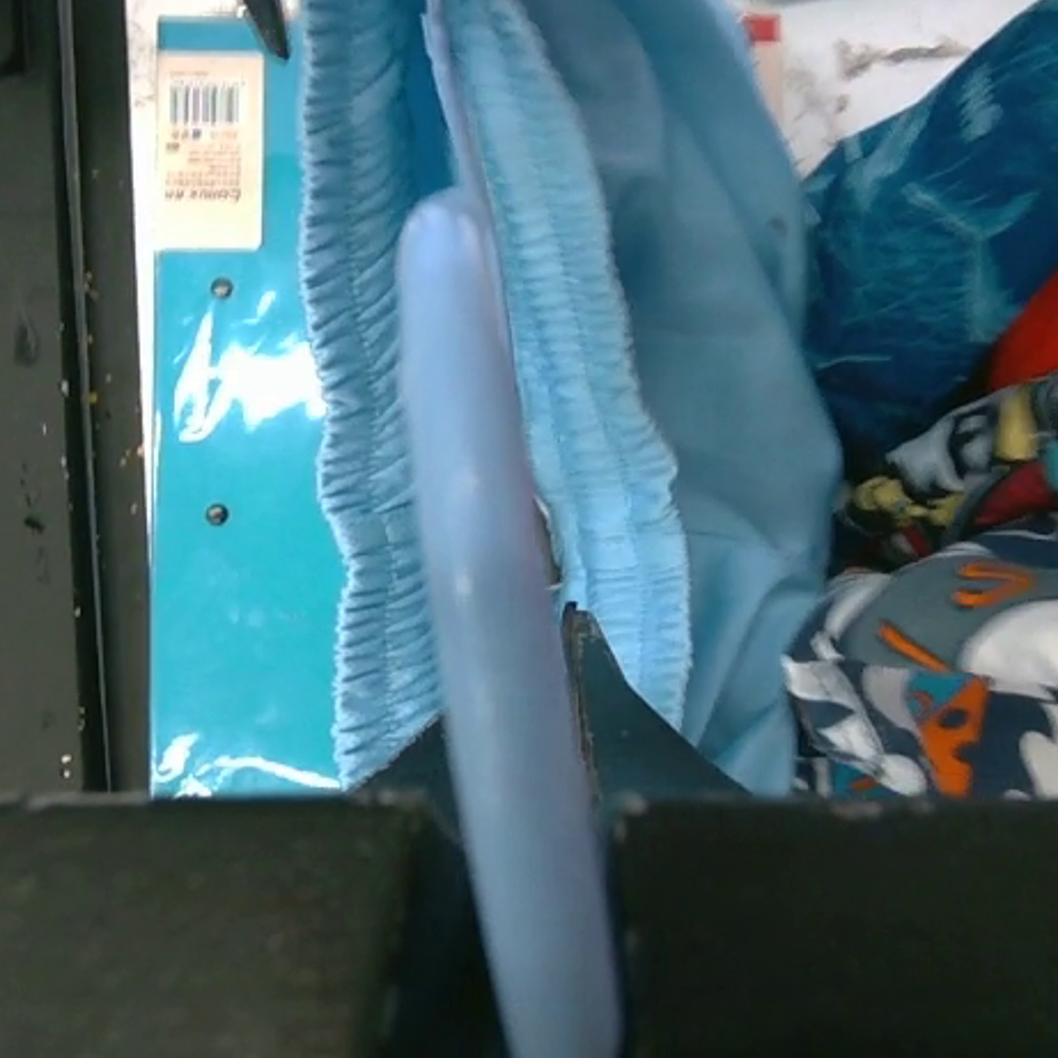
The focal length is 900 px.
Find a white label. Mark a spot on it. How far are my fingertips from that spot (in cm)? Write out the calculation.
Where the fingertips would meet: at (553, 635), depth ~ 14.9 cm
White label: at (209, 92), depth ~ 34.8 cm
Ahead = object depth - fingertip depth = 34.8 - 14.9 = 19.9 cm
Right of the fingertips ~ -13.7 cm
Down from the fingertips ~ -18.4 cm
Total distance = sqrt(ahead**2 + right**2 + down**2) = sqrt(19.9**2 + (-13.7)**2 + (-18.4)**2) = 30.4 cm
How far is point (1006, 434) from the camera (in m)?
0.21
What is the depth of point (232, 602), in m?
0.33
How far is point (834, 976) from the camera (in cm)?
3.1
